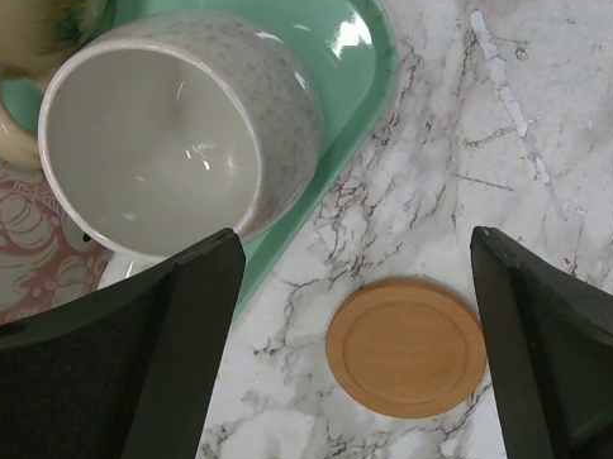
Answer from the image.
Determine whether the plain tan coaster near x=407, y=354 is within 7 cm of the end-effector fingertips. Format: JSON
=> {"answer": false}
